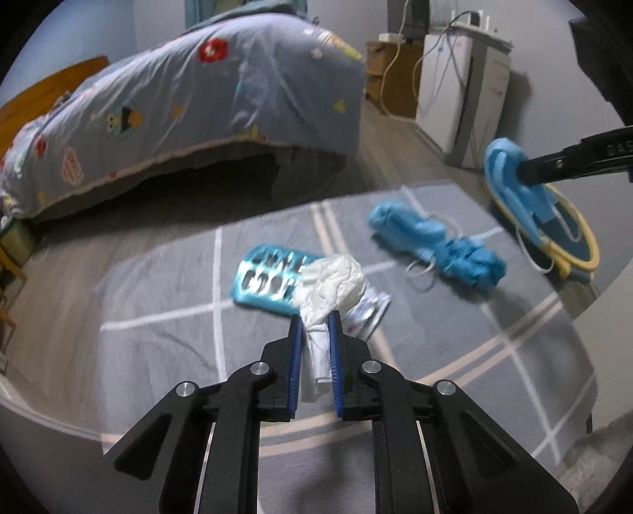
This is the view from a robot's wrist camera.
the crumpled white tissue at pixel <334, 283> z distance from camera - 13.2 cm
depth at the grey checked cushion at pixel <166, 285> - 22.1 cm
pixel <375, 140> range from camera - 98.3 cm
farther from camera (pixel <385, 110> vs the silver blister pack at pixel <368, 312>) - pixel <385, 110>
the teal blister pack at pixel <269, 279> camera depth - 21.7 cm
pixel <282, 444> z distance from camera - 13.6 cm
